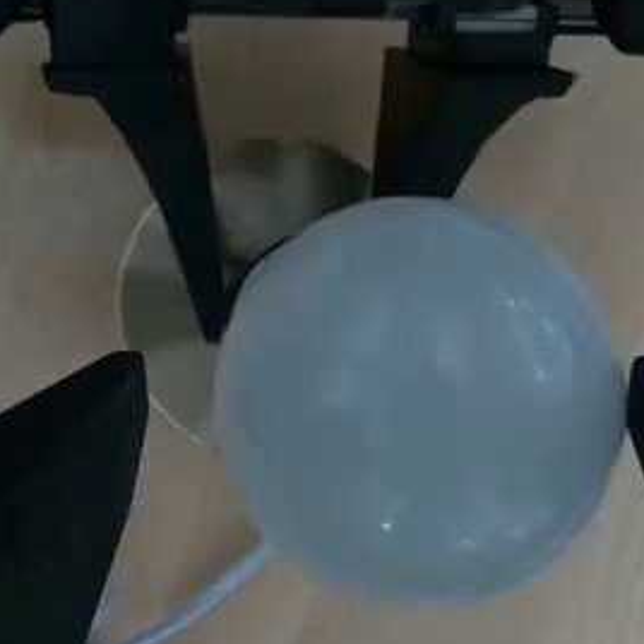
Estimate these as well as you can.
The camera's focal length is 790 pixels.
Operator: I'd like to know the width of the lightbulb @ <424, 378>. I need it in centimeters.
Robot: 5.8 centimeters
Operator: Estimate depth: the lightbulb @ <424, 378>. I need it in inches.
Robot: 4.1 inches
